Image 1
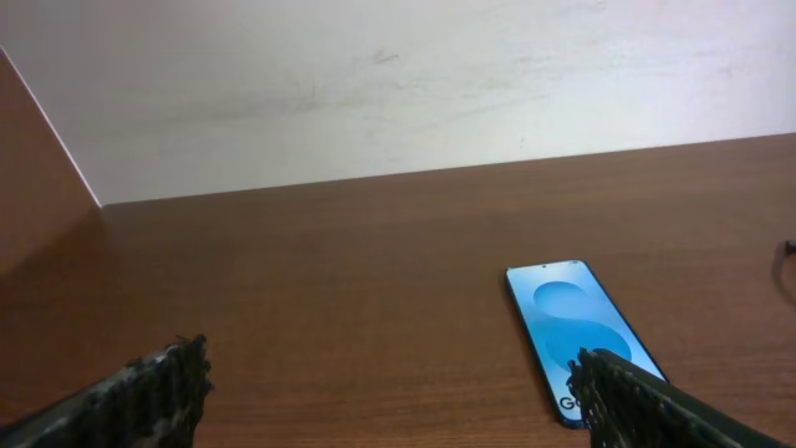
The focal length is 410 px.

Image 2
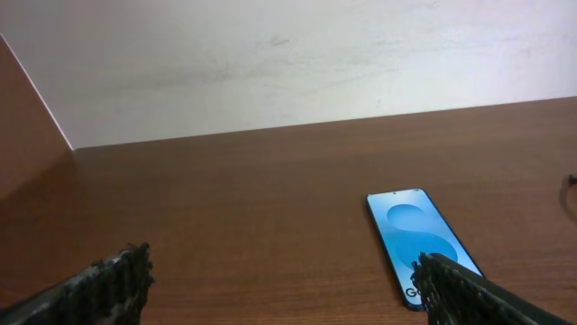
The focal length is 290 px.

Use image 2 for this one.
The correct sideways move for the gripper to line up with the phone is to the right.
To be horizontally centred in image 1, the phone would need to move left.
